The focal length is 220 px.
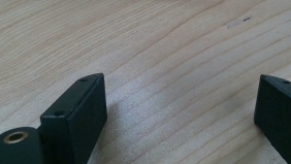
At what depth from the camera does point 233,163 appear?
0.312 feet

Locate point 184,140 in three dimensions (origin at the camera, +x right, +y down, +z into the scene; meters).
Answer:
(0.018, 0.027, 0.101)

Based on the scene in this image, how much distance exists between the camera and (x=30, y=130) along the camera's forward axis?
6.6 cm

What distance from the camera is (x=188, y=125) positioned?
10.4 cm

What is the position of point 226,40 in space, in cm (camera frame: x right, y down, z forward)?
(4.6, -2.4, 12.5)

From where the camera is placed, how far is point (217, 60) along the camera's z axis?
0.12m

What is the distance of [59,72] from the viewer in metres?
0.12

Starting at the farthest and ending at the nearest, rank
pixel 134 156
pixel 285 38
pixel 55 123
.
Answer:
pixel 285 38, pixel 134 156, pixel 55 123

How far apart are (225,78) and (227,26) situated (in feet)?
0.12

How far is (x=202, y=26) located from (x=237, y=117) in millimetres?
58

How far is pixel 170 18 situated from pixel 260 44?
2.14 inches

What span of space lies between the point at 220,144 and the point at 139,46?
0.07 metres

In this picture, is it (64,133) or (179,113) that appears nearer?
(64,133)

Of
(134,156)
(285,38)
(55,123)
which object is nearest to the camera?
(55,123)

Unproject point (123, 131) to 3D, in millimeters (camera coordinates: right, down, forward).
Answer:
(-10, 23, 105)

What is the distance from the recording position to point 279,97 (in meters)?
0.07

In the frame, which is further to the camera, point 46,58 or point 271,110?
point 46,58

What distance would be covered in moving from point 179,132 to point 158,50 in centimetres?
4.7

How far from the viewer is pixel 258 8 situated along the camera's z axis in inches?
5.32

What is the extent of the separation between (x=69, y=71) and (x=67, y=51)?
0.01 m

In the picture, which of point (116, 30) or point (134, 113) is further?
point (116, 30)

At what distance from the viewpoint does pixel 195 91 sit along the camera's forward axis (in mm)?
112

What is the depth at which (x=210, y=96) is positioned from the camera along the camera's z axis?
0.11m
